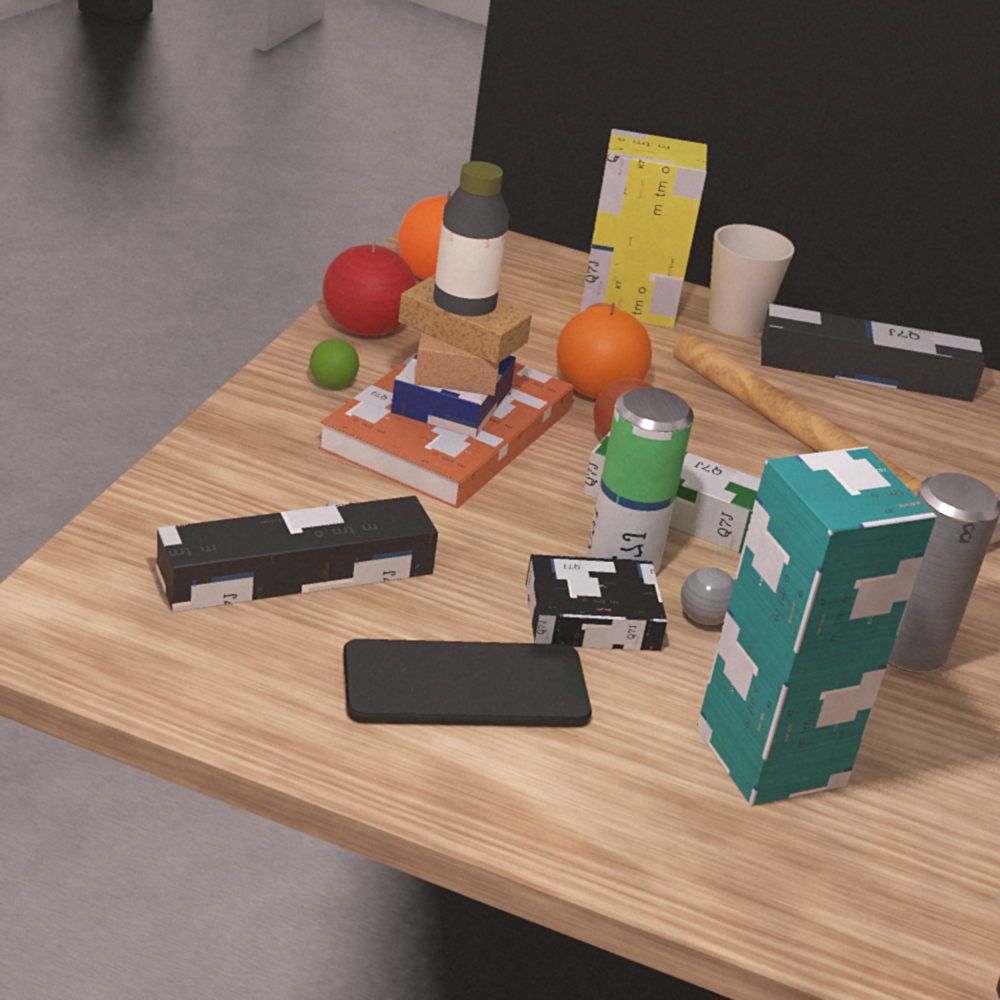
> farther from camera: the phone near (464, 683) or the book near (439, 449)?
A) the book B) the phone
A)
> does the camera sit more than 3m from the box near (466, 330)
A) No B) Yes
A)
> dist the box near (466, 330) to the can near (640, 475)?
A) 0.20m B) 0.10m C) 0.05m
A)
> Estimate, in the real 3D scene, the distance from the book near (439, 449) to the phone near (464, 683).
A) 0.10m B) 0.16m C) 0.25m D) 0.06m
C)
> depth check: the point at (361, 54) vs the point at (545, 661), which is farther
A) the point at (361, 54) B) the point at (545, 661)
A)
> checking depth order, the point at (853, 176) or the point at (602, 483) nearer the camera?
A) the point at (853, 176) B) the point at (602, 483)
B)
